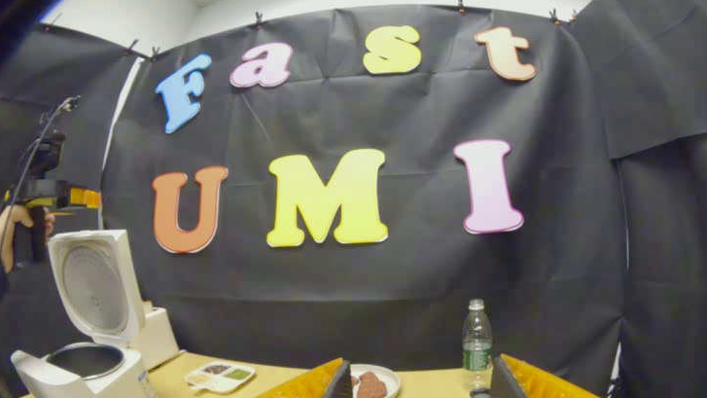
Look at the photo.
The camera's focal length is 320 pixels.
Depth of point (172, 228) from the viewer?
The camera sees point (172, 228) at a depth of 87.5 centimetres.
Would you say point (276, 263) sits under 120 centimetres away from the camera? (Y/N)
Y
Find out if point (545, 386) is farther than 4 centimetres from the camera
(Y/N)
Y
